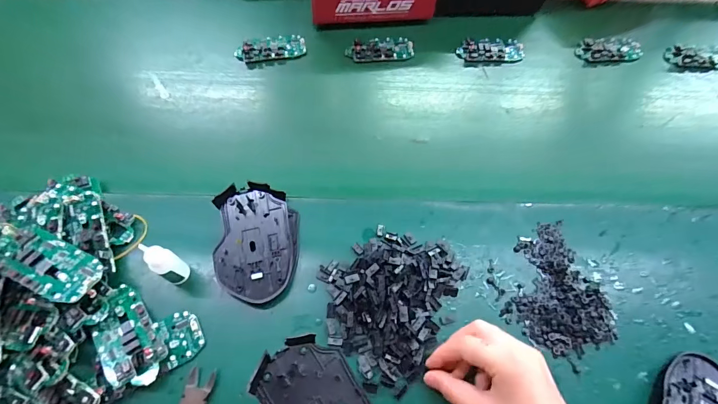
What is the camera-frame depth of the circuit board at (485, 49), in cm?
54.3
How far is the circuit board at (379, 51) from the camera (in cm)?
53.3
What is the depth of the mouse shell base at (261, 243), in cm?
36.6
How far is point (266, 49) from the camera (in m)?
0.518
